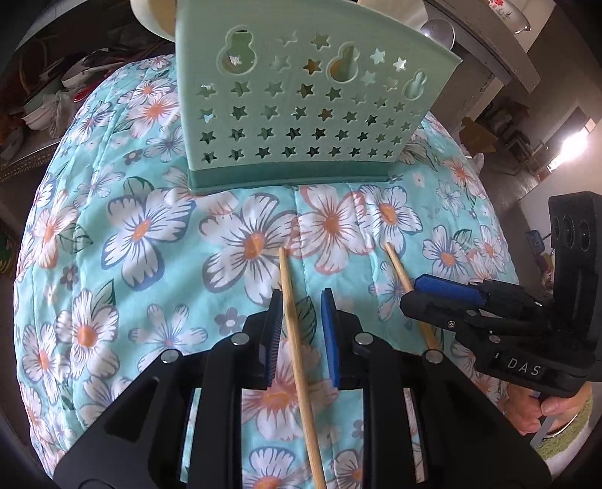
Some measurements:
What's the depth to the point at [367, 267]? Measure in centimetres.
16.2
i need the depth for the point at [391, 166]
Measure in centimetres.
20.5
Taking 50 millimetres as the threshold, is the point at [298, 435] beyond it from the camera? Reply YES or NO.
YES.
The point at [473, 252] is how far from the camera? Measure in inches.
7.8
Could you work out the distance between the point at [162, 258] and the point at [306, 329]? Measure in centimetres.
10.1
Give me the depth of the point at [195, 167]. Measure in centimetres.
14.1
